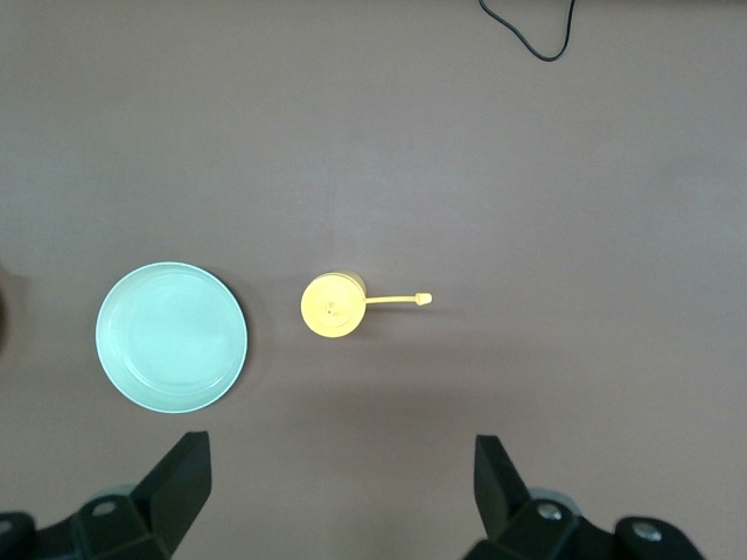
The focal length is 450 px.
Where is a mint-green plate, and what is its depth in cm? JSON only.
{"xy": [172, 338], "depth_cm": 60.3}
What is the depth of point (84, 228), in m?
0.602
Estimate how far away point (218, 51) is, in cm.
58.6
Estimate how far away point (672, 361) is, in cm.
60.2
